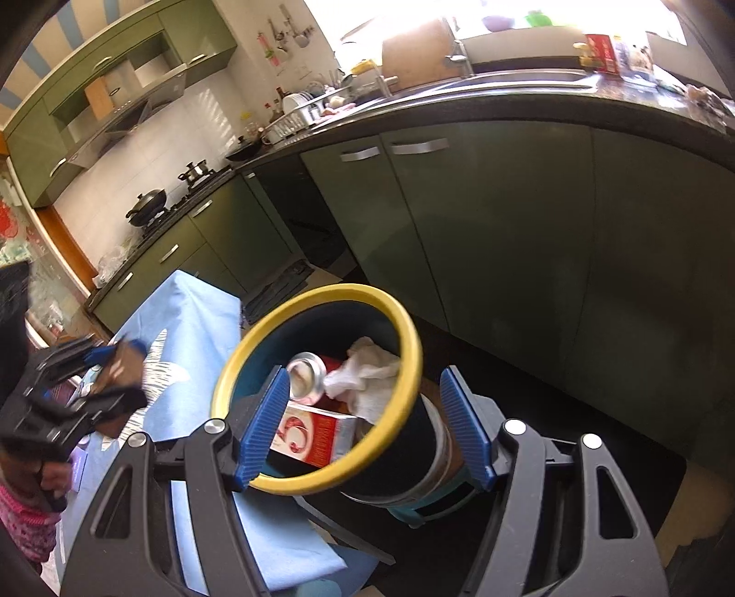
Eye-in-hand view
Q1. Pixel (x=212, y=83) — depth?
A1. 55.8 in.

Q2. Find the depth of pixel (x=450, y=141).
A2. 15.4 in.

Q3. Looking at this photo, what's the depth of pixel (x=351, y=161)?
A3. 25.0 in.

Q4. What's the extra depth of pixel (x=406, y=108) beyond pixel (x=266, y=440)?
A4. 12.3 in.

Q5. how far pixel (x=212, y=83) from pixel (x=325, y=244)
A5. 67.8 in.

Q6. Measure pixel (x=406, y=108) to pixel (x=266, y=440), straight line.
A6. 19.9 in.

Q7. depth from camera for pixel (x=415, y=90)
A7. 28.5 in.

